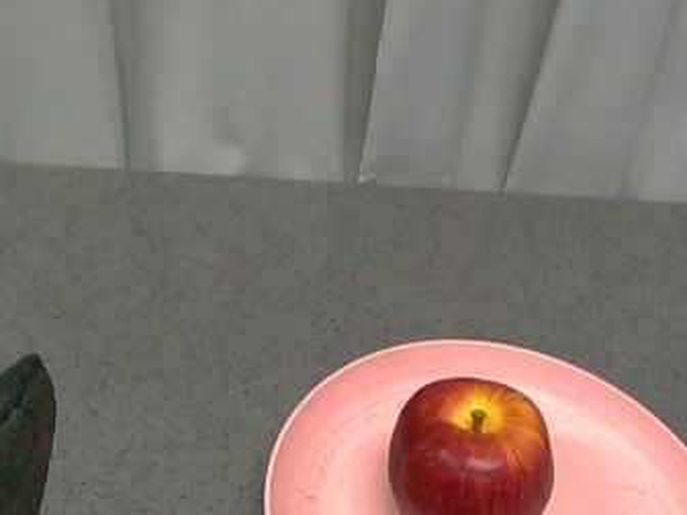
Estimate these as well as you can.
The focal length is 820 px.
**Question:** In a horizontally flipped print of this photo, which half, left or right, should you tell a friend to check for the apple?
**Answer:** Left

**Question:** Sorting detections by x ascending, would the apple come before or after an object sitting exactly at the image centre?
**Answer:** After

